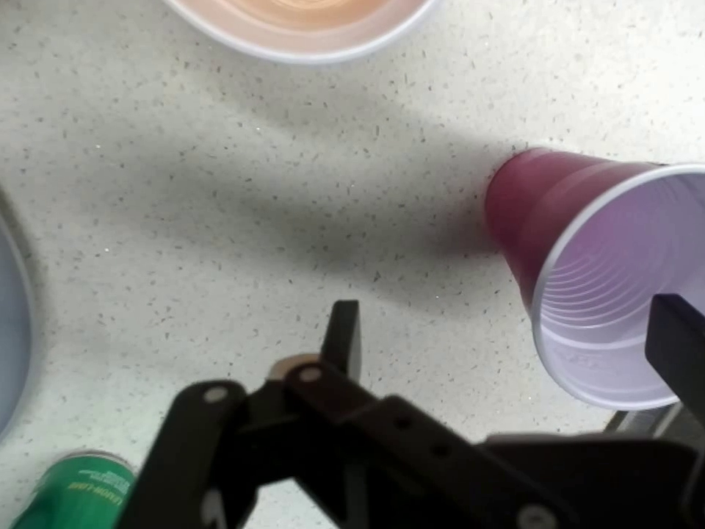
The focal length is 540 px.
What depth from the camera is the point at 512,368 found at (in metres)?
0.323

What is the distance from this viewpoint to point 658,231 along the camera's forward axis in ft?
0.760

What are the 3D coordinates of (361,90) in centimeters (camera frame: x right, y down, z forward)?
(0.5, -8.3, 25.7)

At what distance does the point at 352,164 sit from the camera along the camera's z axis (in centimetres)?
27.1

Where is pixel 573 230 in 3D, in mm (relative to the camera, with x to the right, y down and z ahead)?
(74, -11, 174)

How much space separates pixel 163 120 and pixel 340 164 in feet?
0.274

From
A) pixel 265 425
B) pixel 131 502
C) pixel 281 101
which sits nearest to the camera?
pixel 131 502

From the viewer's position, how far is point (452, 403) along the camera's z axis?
1.079 ft

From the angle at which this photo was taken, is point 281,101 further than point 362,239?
No

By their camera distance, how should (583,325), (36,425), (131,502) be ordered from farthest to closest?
1. (36,425)
2. (583,325)
3. (131,502)

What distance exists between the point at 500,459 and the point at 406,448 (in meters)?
0.016

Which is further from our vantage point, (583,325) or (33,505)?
(33,505)

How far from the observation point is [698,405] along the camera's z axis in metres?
0.127

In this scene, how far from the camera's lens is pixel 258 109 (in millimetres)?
258

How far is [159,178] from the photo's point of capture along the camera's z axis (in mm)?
267

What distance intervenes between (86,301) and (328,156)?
145mm

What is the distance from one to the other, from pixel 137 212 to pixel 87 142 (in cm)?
3.8

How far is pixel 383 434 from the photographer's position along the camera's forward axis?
3.53 inches

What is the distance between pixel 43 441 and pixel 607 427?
1.137 ft

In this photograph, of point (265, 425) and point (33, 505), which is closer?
point (265, 425)

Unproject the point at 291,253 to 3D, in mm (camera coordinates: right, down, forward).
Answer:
(-31, -6, 286)

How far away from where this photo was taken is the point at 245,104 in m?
0.257

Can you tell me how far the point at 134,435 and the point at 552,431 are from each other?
0.257 m
